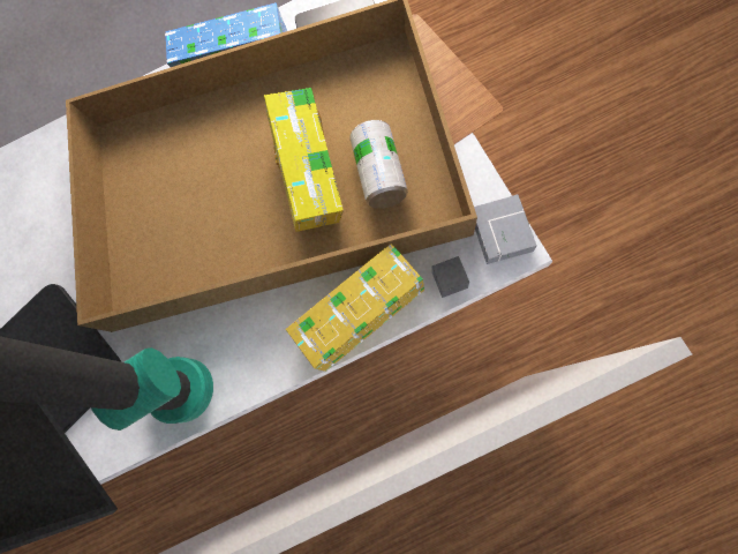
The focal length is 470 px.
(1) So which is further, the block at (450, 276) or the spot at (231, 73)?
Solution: The spot at (231, 73)
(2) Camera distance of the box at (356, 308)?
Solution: 63.8 centimeters
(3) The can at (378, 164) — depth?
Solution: 68.8 centimeters
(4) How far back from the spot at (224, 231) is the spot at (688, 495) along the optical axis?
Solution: 43.2 centimeters
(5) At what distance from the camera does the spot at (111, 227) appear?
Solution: 80.4 centimeters
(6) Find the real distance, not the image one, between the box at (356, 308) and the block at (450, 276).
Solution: 14.1 centimeters
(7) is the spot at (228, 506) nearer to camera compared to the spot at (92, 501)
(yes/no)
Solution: No
